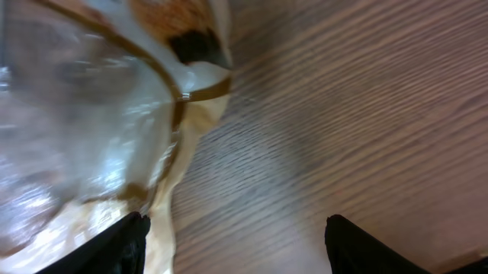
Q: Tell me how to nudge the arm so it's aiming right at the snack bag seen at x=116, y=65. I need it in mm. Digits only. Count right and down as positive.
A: (-54, -55)
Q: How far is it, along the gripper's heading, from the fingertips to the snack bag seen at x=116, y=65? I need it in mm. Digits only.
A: 36
